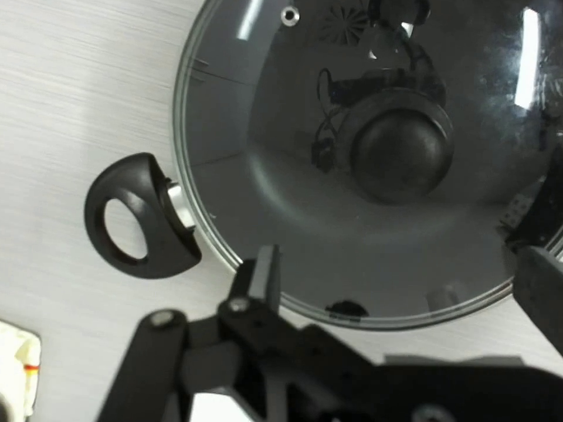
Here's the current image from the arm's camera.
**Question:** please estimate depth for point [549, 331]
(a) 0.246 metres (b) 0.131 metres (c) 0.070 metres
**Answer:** (b)

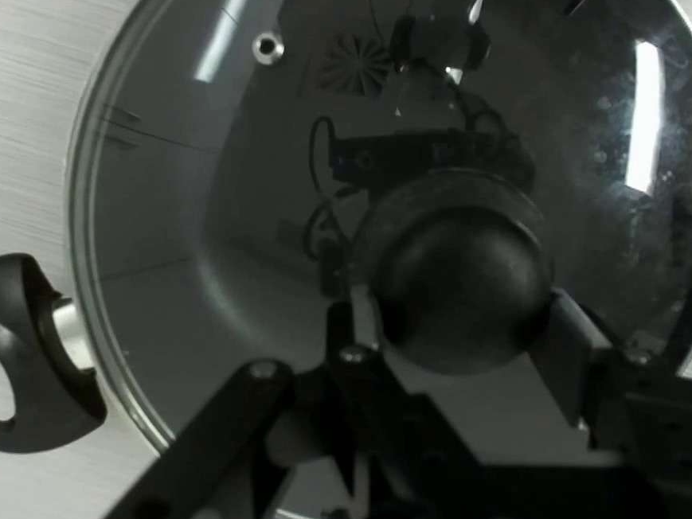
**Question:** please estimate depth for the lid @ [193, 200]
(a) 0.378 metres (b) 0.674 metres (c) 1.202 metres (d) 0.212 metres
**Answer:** (d)

